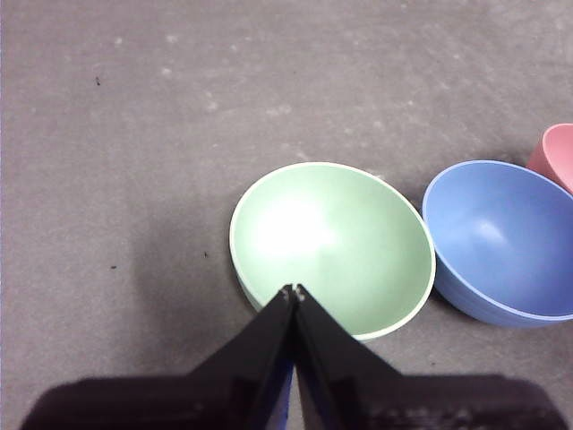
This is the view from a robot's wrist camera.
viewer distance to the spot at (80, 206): 365 millimetres
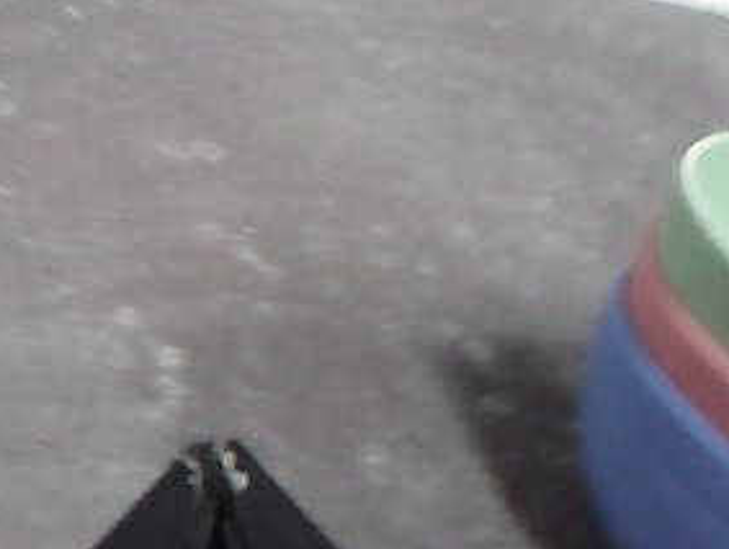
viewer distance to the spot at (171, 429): 330 millimetres
